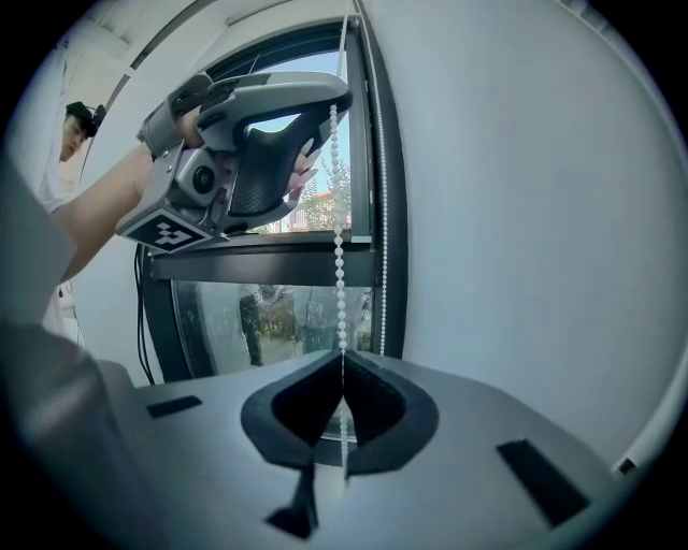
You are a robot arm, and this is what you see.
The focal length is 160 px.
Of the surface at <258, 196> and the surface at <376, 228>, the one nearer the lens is the surface at <258, 196>.
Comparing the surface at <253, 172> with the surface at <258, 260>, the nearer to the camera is the surface at <253, 172>.
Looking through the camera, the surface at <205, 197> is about 0.098 m away.
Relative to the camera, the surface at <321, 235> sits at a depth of 0.262 m.
